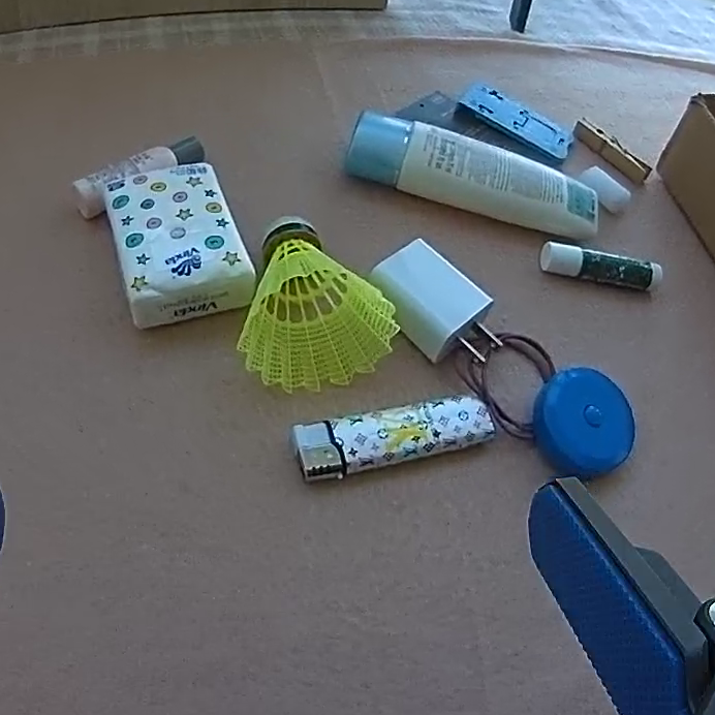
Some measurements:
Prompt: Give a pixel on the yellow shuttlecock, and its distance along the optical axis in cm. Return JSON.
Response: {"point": [315, 308], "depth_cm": 24}

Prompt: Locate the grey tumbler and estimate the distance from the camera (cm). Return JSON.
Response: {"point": null, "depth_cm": null}

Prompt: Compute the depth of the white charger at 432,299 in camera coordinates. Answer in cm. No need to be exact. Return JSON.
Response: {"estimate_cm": 27}

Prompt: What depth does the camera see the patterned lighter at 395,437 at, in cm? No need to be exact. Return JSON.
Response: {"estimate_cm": 24}

